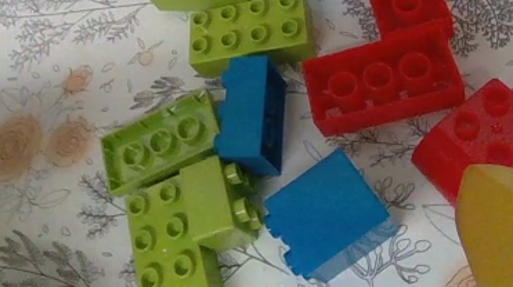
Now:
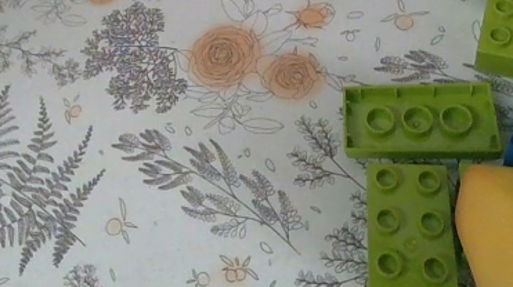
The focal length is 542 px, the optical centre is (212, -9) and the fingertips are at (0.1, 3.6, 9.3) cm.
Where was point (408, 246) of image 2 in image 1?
[161, 256]
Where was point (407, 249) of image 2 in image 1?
[161, 258]
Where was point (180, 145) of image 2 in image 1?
out of view
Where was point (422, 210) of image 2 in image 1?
[166, 219]
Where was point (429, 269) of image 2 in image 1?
[178, 268]
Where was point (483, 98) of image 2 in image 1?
[204, 101]
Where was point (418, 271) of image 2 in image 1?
[170, 273]
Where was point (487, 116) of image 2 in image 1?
[208, 115]
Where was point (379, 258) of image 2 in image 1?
[142, 277]
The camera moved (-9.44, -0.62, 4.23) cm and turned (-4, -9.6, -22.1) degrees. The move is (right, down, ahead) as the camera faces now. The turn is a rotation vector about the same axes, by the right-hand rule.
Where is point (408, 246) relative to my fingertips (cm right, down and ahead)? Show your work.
In image 1: (161, 256)
Lens distortion: small
Corrected for the turn = (161, 256) rotated by (4, 9.6, 22.1) degrees = (165, 188)
Shift in x = 165 − 408 = -243 px
Pixels from centre = 165 − 212 = -47 px
Depth = (focal length × move right − pixels from centre × move ahead) / shift = (542 × (-9.44) − (-47) × 4.23) / (-243) = (-5116.48 − (-198.81)) / (-243) = -4917.67 / (-243) = 20.2 cm
Right of the camera ≈ 7.4 cm
Down from the camera ≈ 9.7 cm
Offset = (right, down, depth) − fingertips = (7.4, 9.7, 20.2) − (0.1, 3.6, 9.3) = (7.3, 6.1, 10.9) cm
Between the fingers? no
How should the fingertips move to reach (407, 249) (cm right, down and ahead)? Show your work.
In image 1: (161, 258)
Lens distortion: small
Corrected for the turn = (161, 258) rotated by (4, 9.6, 22.1) degrees = (165, 190)
Shift in x = 165 − 407 = -242 px
Pixels from centre = 165 − 212 = -47 px
Depth = (focal length × move right − pixels from centre × move ahead) / shift = (542 × (-9.44) − (-47) × 4.23) / (-242) = (-5116.48 − (-198.81)) / (-242) = -4917.67 / (-242) = 20.3 cm
Right of the camera ≈ 7.4 cm
Down from the camera ≈ 9.8 cm
Offset = (right, down, depth) − fingertips = (7.4, 9.8, 20.3) − (0.1, 3.6, 9.3) = (7.3, 6.2, 11.0) cm
Between the fingers? no
